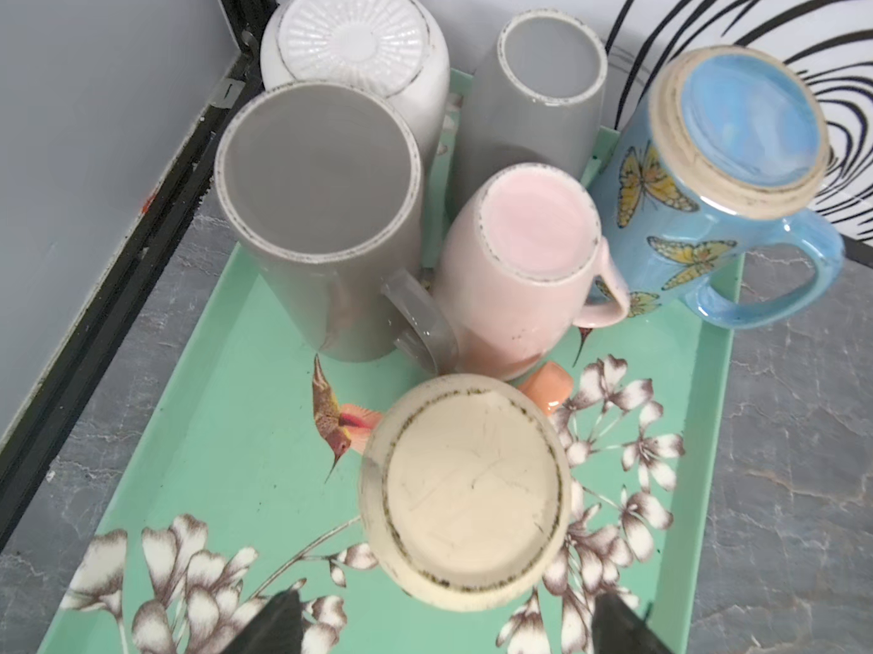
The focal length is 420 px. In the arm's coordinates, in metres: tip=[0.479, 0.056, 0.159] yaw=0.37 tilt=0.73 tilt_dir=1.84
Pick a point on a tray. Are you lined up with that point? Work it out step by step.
Tray: pixel (230, 497)
Going straight down, the gripper lands at: (429, 570)
Error right in the image ≈ -0.104 m
Error up in the image ≈ 0.022 m
Image right, in the arm's axes = (cos(yaw), sin(yaw)) = (cos(0.37), sin(0.37)) = (0.932, 0.362)
Image up, in the arm's axes = (-sin(yaw), cos(yaw)) = (-0.362, 0.932)
Move = error right * image right + error up * image up = -0.104 * (0.932, 0.362) + 0.022 * (-0.362, 0.932) = (-0.105, -0.017) m
Goal = tip + move = (0.479, 0.056) + (-0.105, -0.017) = (0.374, 0.039) m
Length of the move = sqrt((-0.105)^2 + (-0.017)^2) = 0.106 m
Lined up (within 0.02 m)? 0.106 >= 0.02, so no
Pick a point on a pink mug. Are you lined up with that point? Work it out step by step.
Pink mug: pixel (524, 256)
Going straight down, the gripper lands at: (429, 570)
Error right in the image ≈ 0.037 m
Error up in the image ≈ 0.108 m
Image right, in the arm's axes = (cos(yaw), sin(yaw)) = (cos(0.37), sin(0.37)) = (0.932, 0.362)
Image up, in the arm's axes = (-sin(yaw), cos(yaw)) = (-0.362, 0.932)
Move = error right * image right + error up * image up = 0.037 * (0.932, 0.362) + 0.108 * (-0.362, 0.932) = (-0.005, 0.114) m
Goal = tip + move = (0.479, 0.056) + (-0.005, 0.114) = (0.474, 0.170) m
Length of the move = sqrt((-0.005)^2 + 0.114^2) = 0.114 m
Lined up (within 0.02 m)? 0.114 >= 0.02, so no
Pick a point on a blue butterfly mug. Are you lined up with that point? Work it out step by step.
Blue butterfly mug: pixel (710, 180)
Going straight down, the gripper lands at: (429, 570)
Error right in the image ≈ 0.113 m
Error up in the image ≈ 0.139 m
Image right, in the arm's axes = (cos(yaw), sin(yaw)) = (cos(0.37), sin(0.37)) = (0.932, 0.362)
Image up, in the arm's axes = (-sin(yaw), cos(yaw)) = (-0.362, 0.932)
Move = error right * image right + error up * image up = 0.113 * (0.932, 0.362) + 0.139 * (-0.362, 0.932) = (0.055, 0.170) m
Goal = tip + move = (0.479, 0.056) + (0.055, 0.170) = (0.534, 0.226) m
Length of the move = sqrt(0.055^2 + 0.170^2) = 0.179 m
Lined up (within 0.02 m)? 0.179 >= 0.02, so no
